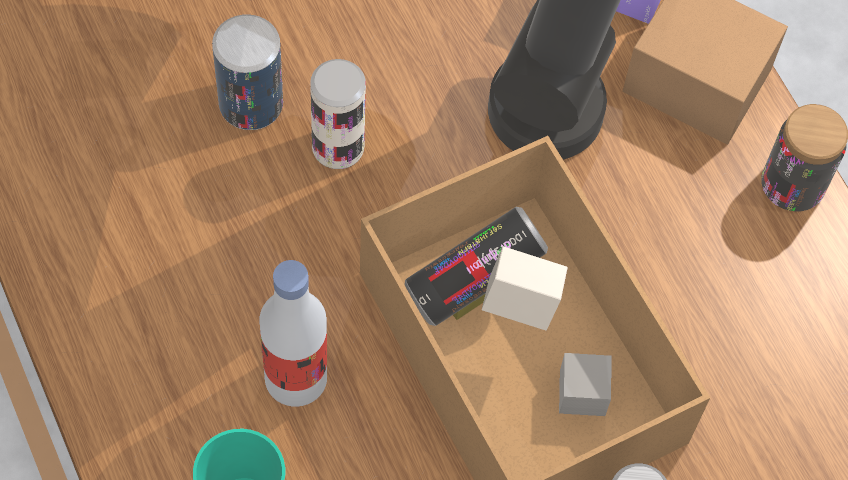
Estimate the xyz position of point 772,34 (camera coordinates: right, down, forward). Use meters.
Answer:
(0.351, -0.207, 1.948)

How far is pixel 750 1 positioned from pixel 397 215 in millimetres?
1370

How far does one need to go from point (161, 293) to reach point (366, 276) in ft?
0.661

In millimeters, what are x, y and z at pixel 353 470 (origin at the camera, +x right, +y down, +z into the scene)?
(-66, 217, 1820)

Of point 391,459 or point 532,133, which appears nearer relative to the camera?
point 391,459

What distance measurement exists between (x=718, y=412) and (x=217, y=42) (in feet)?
1.974

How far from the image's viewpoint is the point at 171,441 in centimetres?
182.6

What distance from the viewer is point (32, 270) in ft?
6.226

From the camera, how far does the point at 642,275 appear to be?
6.304ft

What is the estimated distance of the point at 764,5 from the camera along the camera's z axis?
3032 millimetres

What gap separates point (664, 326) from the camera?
5.796 feet

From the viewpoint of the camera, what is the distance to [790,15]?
3.025 m

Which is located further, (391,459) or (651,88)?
(651,88)

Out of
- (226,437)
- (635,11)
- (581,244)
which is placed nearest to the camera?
(226,437)

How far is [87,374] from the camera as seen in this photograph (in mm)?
1852

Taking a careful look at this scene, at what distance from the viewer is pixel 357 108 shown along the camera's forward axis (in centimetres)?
186.1

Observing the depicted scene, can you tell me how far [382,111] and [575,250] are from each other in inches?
10.06
